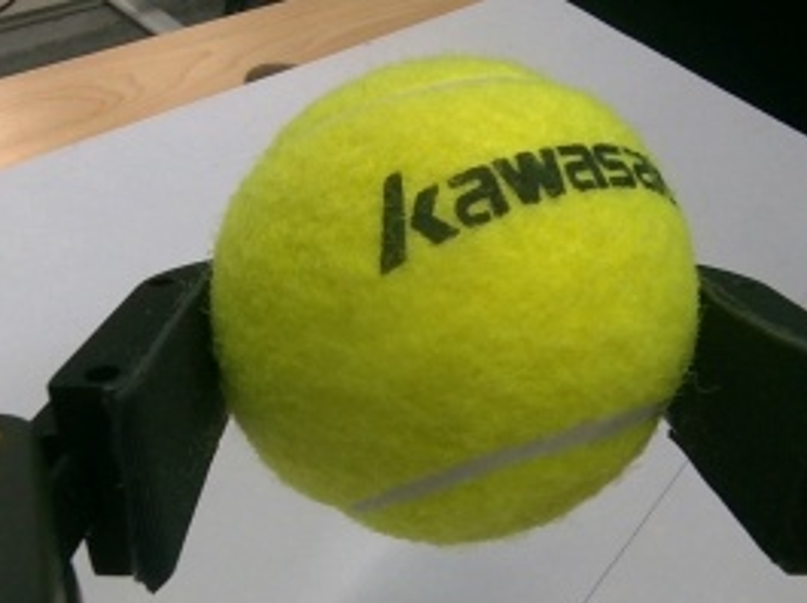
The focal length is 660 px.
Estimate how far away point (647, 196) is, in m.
0.08
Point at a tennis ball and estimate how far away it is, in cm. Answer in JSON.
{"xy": [452, 299], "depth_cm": 7.4}
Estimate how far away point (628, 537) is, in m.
0.24
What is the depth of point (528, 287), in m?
0.07
